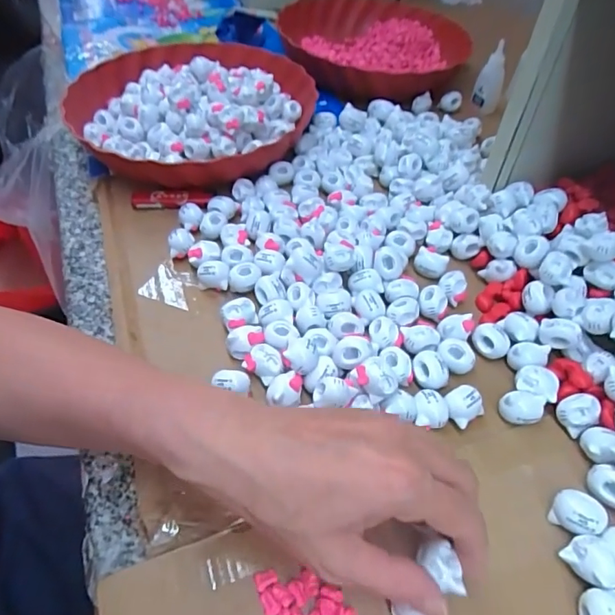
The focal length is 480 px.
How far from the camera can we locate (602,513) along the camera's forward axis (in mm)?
263

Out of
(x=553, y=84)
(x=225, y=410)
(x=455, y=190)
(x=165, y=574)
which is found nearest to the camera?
(x=225, y=410)

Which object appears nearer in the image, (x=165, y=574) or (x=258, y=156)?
(x=165, y=574)

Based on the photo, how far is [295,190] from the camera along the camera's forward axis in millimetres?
439

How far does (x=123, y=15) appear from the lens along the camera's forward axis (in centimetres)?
72.2

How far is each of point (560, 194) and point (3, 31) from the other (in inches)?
37.89

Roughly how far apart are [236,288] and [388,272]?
4.57 inches

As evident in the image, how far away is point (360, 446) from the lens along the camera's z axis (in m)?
0.209

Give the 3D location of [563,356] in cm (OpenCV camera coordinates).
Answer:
(17.5, 3.3, 33.6)

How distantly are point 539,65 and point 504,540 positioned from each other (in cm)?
31.2

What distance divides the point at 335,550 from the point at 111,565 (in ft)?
0.438

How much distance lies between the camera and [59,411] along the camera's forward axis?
9.48 inches

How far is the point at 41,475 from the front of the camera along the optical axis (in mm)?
417

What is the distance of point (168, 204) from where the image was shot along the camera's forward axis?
1.431ft

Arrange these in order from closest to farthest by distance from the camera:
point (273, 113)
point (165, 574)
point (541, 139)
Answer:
point (165, 574) < point (541, 139) < point (273, 113)

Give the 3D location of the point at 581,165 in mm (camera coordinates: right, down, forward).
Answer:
(235, -122, 419)

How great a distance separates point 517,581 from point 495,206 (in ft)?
0.870

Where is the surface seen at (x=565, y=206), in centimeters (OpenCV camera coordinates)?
(20.5, -8.1, 38.8)

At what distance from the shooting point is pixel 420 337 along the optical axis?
33.6cm

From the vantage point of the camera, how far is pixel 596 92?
36.5 centimetres

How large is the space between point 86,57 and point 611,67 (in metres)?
0.596

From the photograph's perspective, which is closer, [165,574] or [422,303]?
[165,574]

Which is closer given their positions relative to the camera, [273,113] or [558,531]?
[558,531]
